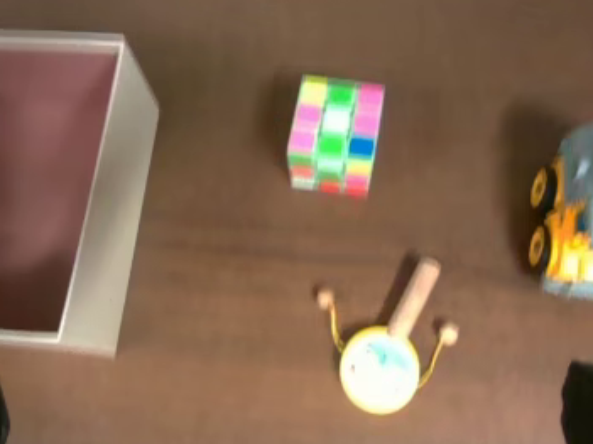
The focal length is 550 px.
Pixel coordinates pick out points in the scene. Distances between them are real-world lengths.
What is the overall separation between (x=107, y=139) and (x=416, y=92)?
24.1 centimetres

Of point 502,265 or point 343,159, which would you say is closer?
point 343,159

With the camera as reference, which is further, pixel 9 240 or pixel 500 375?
pixel 9 240

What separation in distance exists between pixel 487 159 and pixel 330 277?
0.149 m

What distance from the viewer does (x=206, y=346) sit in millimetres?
376

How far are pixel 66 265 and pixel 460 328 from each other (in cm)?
28.1

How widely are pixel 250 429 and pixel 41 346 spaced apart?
157 mm

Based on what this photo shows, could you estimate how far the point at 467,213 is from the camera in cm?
40.1

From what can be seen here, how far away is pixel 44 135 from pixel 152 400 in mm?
226

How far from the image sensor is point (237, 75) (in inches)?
17.45

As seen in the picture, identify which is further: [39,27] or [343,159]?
[39,27]

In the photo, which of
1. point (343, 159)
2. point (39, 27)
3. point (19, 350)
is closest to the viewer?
point (343, 159)

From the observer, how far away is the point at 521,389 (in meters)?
0.364

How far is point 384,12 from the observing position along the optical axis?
459mm

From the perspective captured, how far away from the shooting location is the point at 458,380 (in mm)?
366

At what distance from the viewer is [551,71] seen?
1.434 feet

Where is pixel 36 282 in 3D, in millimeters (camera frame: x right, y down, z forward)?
(-189, 44, 391)

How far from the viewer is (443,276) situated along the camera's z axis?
38.7cm

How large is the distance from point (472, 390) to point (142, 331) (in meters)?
0.223

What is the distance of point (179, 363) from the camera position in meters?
0.372

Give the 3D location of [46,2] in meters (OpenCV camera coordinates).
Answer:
(-0.226, -0.198, 0.473)

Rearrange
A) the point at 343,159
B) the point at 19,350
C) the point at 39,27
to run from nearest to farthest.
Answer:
the point at 343,159
the point at 19,350
the point at 39,27

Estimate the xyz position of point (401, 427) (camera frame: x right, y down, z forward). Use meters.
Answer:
(0.066, 0.131, 0.358)
